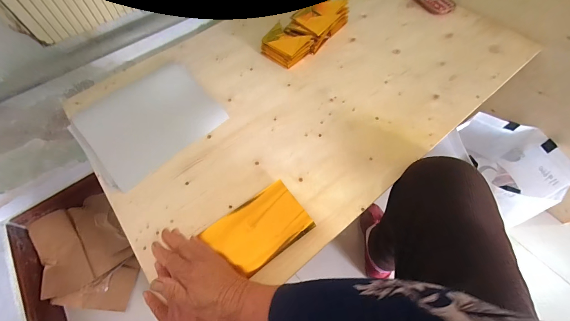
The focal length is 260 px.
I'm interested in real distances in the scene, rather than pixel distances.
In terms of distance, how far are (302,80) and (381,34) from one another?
0.276 metres

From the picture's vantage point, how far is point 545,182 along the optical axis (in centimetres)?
77.2

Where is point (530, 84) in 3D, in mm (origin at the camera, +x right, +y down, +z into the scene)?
(702, -217, 732)

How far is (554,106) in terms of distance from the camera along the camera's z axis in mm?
708

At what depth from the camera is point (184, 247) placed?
373mm

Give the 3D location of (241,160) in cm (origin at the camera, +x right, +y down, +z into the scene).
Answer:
(-8.7, 0.0, 50.9)

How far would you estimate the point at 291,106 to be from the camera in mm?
570

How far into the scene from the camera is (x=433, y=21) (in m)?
0.707

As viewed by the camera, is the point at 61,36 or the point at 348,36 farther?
the point at 348,36

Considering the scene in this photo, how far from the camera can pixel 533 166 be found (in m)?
0.791

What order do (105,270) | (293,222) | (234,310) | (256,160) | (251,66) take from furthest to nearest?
1. (105,270)
2. (251,66)
3. (256,160)
4. (293,222)
5. (234,310)

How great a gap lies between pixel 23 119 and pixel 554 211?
5.321 feet

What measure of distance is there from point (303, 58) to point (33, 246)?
1.012 meters

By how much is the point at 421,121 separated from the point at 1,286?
1.094 m

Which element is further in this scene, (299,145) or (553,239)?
(553,239)

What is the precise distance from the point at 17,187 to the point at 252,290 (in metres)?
0.857

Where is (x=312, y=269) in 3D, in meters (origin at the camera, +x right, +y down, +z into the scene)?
(0.092, 0.363, 0.852)

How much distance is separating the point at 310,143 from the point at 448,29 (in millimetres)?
532

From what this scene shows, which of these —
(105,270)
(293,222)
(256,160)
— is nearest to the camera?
(293,222)

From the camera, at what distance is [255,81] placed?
616 millimetres

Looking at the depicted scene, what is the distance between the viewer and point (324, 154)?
50.4cm

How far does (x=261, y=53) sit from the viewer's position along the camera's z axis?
25.91 inches

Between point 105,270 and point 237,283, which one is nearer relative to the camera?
point 237,283
